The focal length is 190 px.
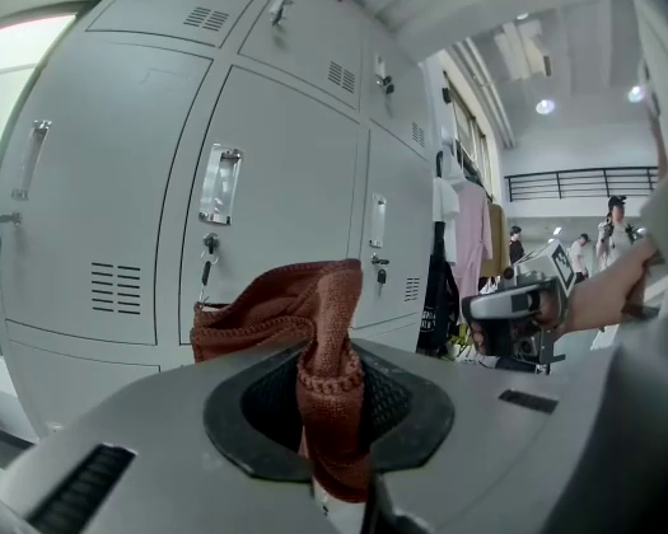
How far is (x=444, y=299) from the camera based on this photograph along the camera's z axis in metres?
0.930

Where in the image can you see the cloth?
(292, 307)

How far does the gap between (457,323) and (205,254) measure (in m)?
1.201

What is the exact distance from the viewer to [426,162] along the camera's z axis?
49.6 centimetres

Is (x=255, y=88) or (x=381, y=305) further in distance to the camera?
(x=381, y=305)

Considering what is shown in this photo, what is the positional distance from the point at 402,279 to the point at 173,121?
52.6 centimetres

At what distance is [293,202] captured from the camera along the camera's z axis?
27.6cm

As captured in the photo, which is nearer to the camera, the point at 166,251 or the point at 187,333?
the point at 166,251

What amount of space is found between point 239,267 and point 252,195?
0.103 m

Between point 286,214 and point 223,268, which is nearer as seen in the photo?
point 223,268

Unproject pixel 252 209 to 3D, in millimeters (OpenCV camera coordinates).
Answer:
(-113, -80, 243)

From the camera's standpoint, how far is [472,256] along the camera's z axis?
3.504 feet

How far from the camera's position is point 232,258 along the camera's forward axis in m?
0.237

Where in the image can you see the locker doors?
(272, 165)

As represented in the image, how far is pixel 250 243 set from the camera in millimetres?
248

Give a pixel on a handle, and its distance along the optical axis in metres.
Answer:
(219, 183), 0.211 metres

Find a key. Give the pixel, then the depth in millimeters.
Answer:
(211, 258), 222 millimeters

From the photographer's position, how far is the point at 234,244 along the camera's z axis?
9.31 inches

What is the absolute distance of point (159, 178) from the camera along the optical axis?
166 mm

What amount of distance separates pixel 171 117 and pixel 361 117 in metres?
0.351

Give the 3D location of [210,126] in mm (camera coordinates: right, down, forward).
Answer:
(-165, -189, 188)
